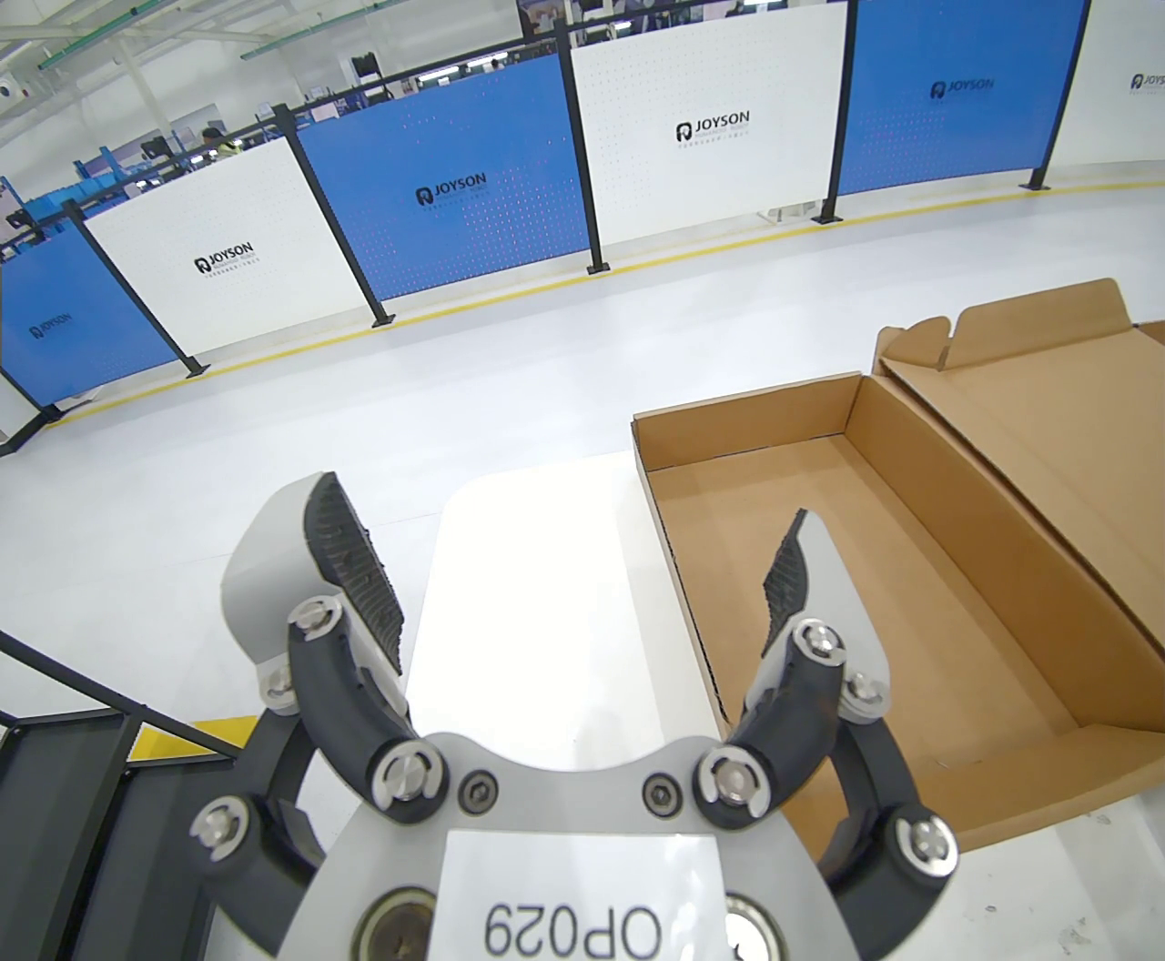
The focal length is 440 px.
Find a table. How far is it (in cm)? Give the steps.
Pixel: (527, 617)
Edge pixels: (412, 661), (672, 585)
Apparent size = √((672 − 412)² + (661 − 585)²) = 271 px
Actual size ≈ 20.8 cm
Depth = focal length × actual size / apparent size = 440 × 20.8 / 271 = 33.8 cm
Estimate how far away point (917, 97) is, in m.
2.044
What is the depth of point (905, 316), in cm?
170.4
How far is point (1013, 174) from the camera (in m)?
2.390
